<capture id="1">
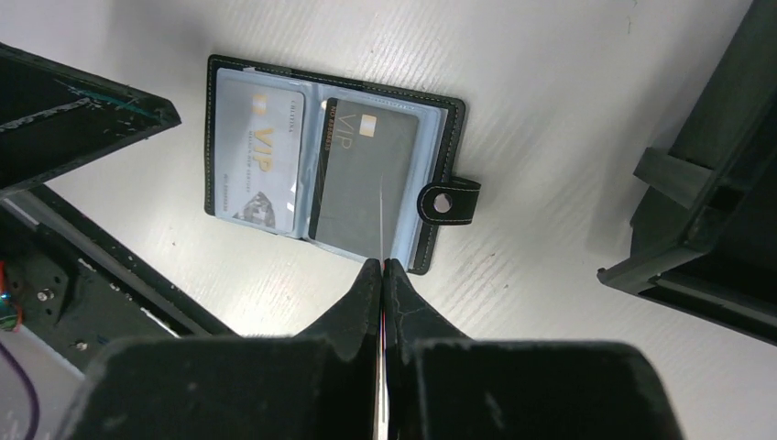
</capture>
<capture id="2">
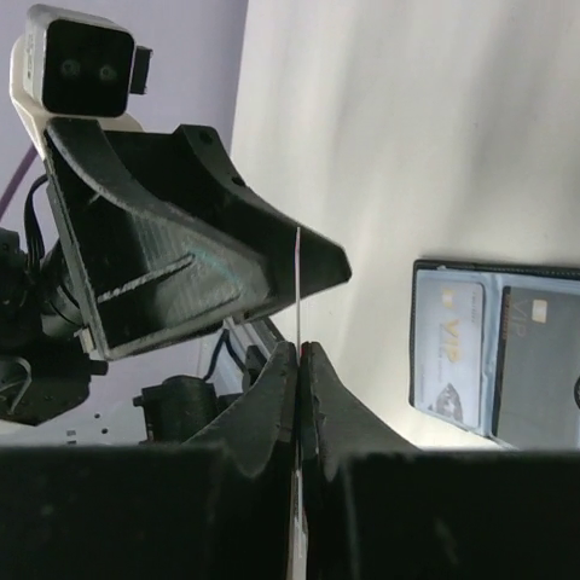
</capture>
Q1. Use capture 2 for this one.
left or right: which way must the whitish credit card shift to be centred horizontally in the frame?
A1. left

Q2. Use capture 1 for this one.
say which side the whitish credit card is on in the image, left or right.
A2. left

